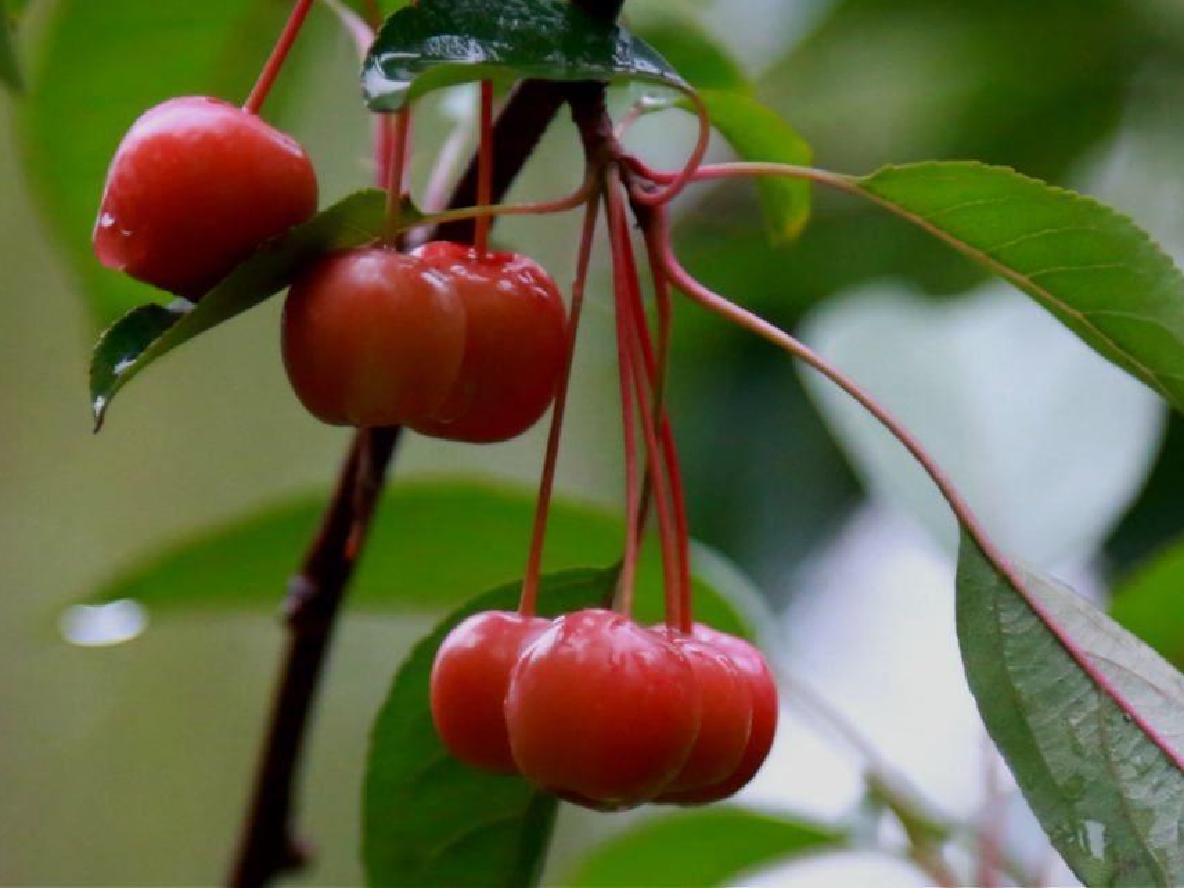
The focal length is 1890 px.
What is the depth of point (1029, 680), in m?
0.120
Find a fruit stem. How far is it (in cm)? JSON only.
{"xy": [646, 407], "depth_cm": 11.4}
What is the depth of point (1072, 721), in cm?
11.9
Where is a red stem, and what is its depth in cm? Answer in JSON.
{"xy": [558, 413], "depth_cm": 11.5}
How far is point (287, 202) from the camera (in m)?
0.107
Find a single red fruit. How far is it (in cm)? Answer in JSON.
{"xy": [198, 194], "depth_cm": 10.5}
